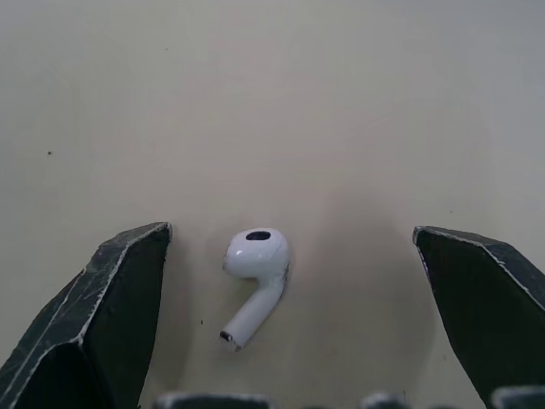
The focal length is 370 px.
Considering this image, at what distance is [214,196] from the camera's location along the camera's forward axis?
0.361 ft

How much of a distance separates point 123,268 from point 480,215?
10.5 centimetres

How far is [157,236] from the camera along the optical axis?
0.090 m

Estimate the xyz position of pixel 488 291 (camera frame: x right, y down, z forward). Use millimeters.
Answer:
(42, 17, 72)

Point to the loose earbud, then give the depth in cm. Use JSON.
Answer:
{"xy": [261, 257], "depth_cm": 9.6}

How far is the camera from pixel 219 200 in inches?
4.32

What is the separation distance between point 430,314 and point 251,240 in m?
0.053

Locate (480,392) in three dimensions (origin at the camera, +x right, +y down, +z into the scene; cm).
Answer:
(4.3, 3.8, 7.6)

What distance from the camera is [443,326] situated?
90 millimetres

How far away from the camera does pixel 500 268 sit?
6.9 cm

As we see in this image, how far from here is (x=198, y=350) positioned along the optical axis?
93 mm

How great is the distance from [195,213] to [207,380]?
4.4cm

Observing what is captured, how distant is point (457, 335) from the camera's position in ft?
0.273

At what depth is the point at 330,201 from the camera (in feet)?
0.372

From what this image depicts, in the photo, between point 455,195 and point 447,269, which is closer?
point 447,269

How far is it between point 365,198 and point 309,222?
2.0 cm
